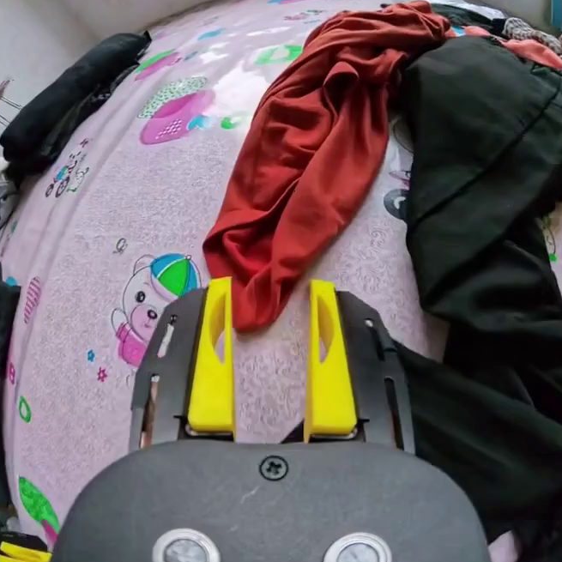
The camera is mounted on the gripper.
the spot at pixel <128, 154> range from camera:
35.3 cm
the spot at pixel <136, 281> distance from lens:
25.9 cm
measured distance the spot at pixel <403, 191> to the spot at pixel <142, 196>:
34.3 cm
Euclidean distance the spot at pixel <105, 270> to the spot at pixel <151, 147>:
22.7 cm
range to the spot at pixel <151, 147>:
33.9 cm
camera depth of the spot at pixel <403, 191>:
22.5 cm
